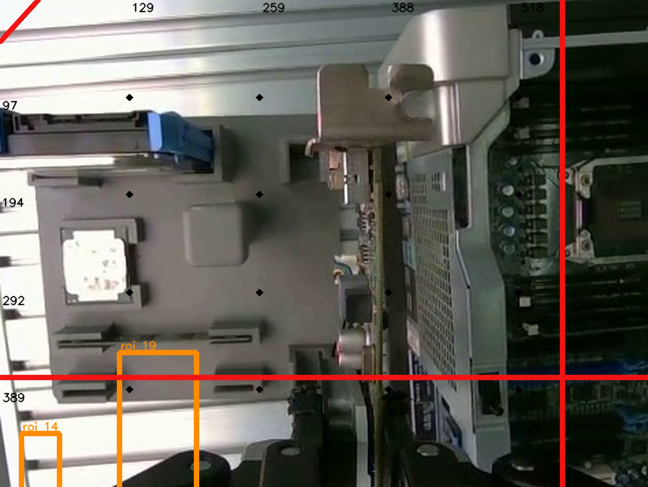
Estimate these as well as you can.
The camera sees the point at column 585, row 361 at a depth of 39 cm.
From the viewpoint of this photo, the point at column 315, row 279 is 40 cm away.
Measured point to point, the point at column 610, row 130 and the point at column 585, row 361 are 17 cm apart.
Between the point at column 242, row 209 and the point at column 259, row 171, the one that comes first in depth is the point at column 242, row 209.
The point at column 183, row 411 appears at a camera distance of 41 cm.
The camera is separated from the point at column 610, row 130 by 38 cm.
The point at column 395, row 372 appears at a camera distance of 40 cm.
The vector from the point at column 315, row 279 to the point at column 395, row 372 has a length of 9 cm.
